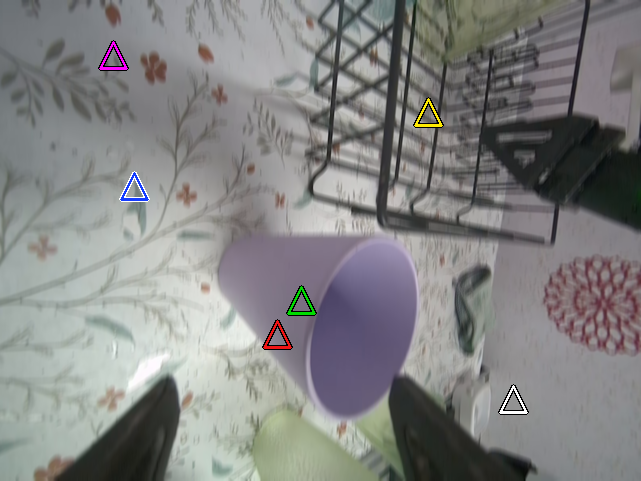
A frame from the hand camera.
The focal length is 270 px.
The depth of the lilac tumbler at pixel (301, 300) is 11.5 centimeters.
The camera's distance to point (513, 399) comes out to 69.5 centimeters.
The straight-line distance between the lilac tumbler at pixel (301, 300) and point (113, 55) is 17.8 centimeters.
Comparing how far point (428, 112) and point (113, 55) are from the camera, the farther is point (428, 112).
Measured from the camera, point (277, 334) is 12.6 centimeters away.
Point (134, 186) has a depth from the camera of 16.4 centimeters.
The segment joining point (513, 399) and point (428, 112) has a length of 66.6 centimeters.
